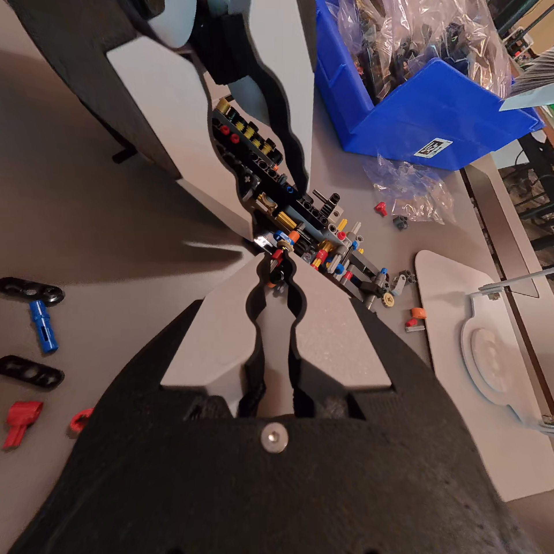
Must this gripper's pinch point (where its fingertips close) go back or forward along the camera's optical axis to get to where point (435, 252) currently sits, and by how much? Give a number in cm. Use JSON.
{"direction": "forward", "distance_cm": 12.9}

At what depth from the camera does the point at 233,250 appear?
16.5 cm

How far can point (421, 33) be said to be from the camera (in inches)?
8.71

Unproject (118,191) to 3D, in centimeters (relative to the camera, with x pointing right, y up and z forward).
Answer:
(-9.8, 5.2, 14.3)

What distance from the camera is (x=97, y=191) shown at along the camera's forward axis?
0.453 feet

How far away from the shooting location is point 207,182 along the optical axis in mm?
108

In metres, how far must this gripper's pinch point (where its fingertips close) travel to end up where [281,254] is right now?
0.002

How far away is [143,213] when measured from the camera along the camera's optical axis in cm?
14.6

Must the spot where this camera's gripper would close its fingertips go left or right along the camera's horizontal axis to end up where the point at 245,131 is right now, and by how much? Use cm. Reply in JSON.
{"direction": "left", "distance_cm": 2.2}

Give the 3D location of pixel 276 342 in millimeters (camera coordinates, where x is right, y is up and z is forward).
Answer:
(0, -44, 156)

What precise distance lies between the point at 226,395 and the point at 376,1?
0.385 m

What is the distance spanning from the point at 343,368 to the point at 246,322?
0.036 meters

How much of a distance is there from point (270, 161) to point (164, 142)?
9.0 cm

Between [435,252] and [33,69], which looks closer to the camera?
[33,69]

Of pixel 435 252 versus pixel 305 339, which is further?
pixel 435 252

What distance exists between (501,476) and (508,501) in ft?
0.067

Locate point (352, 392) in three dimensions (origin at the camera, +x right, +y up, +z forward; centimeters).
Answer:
(2.0, -3.1, 6.2)

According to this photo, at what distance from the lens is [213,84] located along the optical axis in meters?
0.209

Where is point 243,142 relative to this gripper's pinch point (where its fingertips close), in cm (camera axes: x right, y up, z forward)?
(-2.2, 7.5, 0.2)

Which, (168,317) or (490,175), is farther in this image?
(490,175)

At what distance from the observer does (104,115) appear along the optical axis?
0.076 m

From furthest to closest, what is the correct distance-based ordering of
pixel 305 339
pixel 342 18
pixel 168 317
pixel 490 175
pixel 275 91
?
1. pixel 490 175
2. pixel 342 18
3. pixel 168 317
4. pixel 275 91
5. pixel 305 339

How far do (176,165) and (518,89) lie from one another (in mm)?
301

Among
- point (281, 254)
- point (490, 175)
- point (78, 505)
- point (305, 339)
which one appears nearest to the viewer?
point (78, 505)

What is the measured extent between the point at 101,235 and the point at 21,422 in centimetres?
9.0

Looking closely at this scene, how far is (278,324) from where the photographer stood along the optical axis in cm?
16.1

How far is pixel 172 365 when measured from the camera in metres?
0.068
